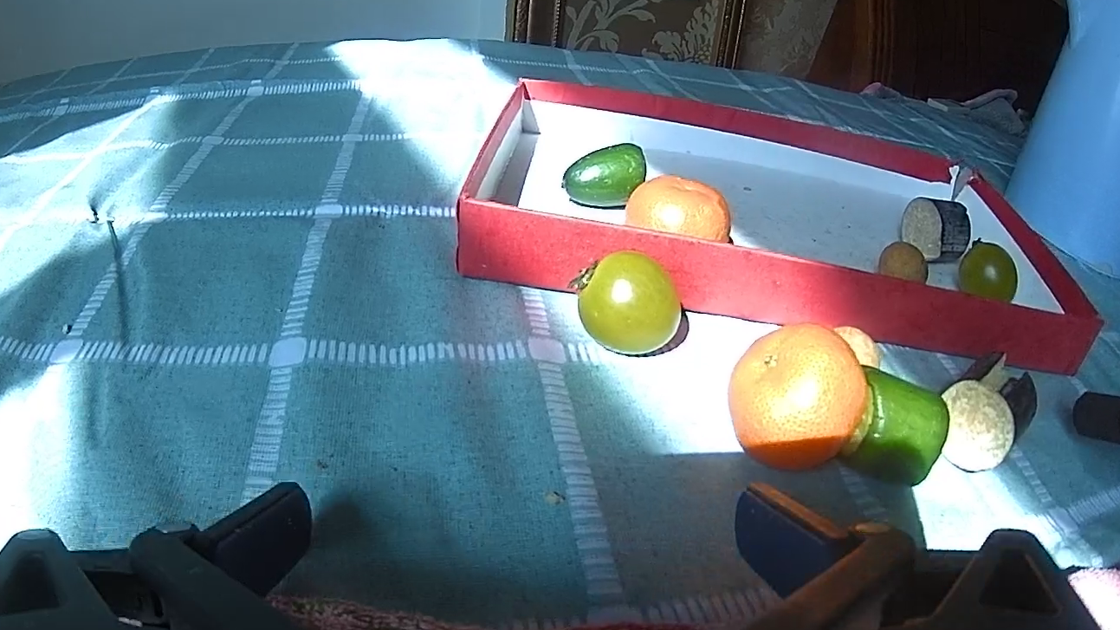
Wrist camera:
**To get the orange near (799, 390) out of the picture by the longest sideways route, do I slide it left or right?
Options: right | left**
left

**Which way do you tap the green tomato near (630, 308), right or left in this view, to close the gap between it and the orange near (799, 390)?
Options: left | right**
right

